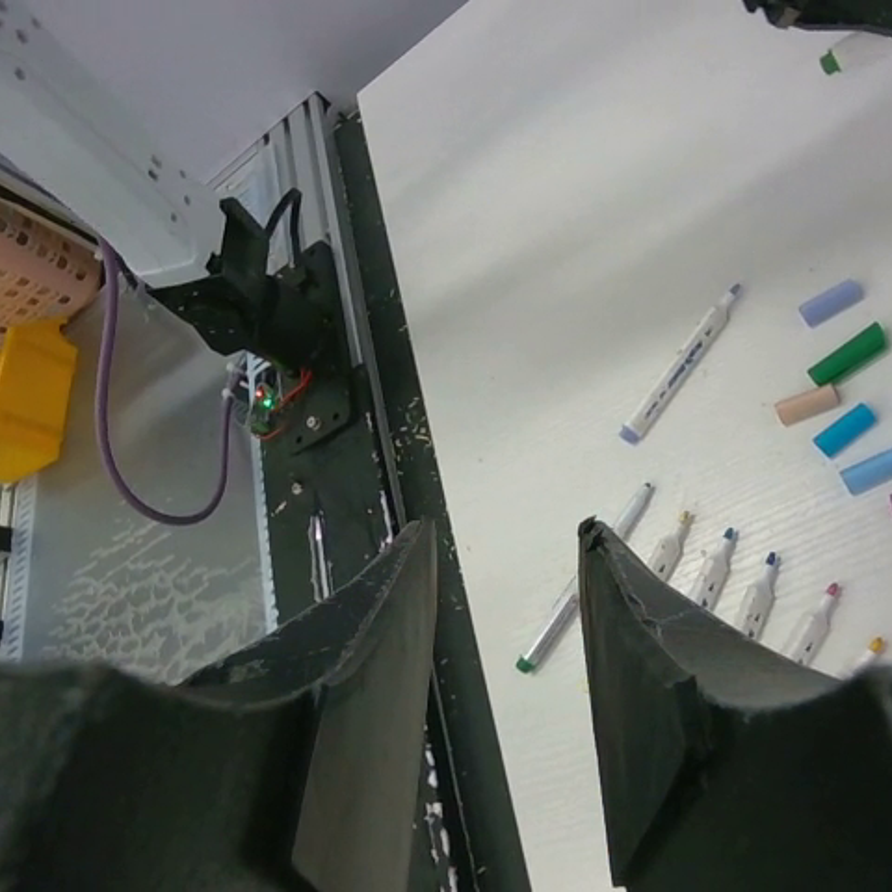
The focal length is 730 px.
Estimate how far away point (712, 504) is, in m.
0.395
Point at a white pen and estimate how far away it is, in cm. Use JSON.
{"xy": [712, 324], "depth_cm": 42.2}
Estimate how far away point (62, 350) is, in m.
0.821
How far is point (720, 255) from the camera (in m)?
0.441
